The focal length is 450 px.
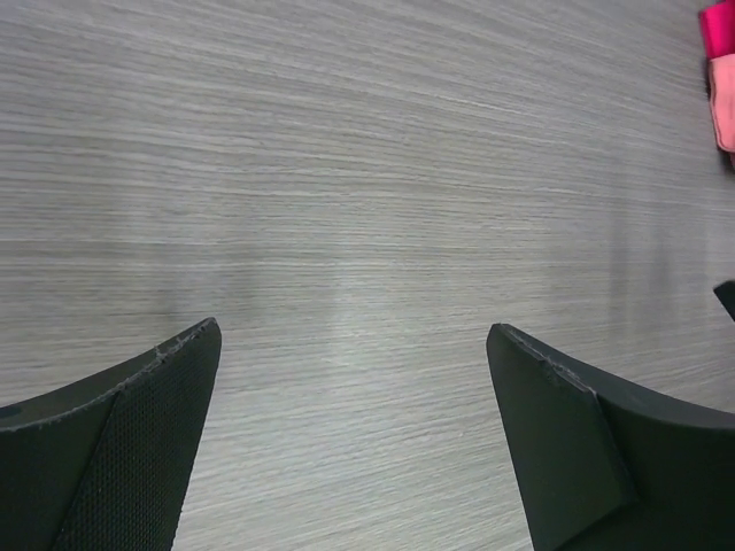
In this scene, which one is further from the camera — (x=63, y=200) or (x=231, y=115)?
(x=231, y=115)

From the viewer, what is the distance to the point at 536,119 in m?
0.319

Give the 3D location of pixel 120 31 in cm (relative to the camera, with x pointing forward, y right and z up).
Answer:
(19.7, -11.0, 10.9)

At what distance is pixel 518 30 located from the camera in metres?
0.310

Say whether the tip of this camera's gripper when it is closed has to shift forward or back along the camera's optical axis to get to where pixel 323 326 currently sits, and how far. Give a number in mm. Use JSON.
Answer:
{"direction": "forward", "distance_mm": 94}

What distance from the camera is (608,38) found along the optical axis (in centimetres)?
35.7

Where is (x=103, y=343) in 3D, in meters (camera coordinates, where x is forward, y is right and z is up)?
(0.194, -0.115, -0.029)

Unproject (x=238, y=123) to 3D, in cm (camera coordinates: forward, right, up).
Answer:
(22.1, -6.4, 7.6)

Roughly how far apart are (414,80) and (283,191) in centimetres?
10.9

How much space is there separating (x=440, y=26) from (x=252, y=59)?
0.413 ft

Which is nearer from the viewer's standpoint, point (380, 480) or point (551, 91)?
point (380, 480)

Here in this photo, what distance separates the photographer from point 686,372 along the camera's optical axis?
1.351 ft

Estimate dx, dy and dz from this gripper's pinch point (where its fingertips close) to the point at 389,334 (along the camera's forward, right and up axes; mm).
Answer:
(113, 16, -15)

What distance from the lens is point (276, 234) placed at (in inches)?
9.08

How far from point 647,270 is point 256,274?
33.4 centimetres

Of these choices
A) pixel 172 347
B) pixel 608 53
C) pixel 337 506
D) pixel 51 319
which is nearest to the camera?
pixel 172 347

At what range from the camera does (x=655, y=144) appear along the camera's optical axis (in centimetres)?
38.7

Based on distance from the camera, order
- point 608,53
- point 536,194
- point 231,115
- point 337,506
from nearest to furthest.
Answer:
point 231,115 < point 337,506 < point 536,194 < point 608,53

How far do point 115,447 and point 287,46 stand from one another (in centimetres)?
21.3

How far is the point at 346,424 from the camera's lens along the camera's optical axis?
24.9cm

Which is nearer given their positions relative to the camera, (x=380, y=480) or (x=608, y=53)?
(x=380, y=480)

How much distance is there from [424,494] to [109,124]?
0.261 metres

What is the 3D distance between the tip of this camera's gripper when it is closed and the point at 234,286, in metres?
0.096

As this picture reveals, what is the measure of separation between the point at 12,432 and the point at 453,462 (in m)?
0.264

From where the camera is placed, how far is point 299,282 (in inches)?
9.30

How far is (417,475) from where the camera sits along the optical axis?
272 mm

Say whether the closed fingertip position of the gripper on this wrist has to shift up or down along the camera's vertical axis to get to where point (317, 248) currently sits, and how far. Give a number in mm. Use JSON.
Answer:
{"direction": "up", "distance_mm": 34}
